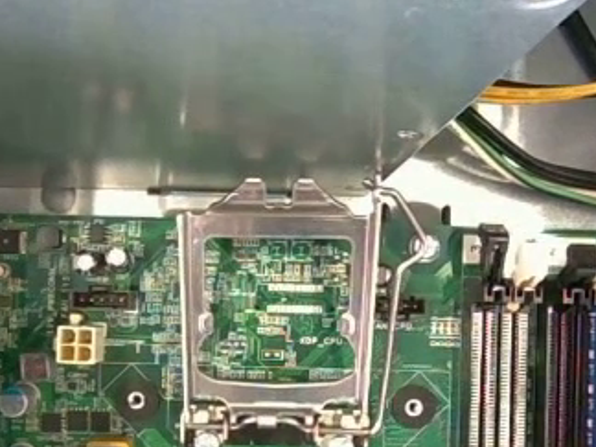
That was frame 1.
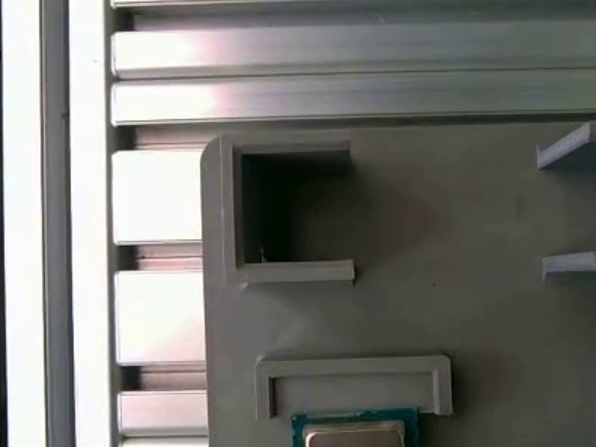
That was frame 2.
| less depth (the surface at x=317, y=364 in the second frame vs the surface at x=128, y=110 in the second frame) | the surface at x=317, y=364 in the second frame |
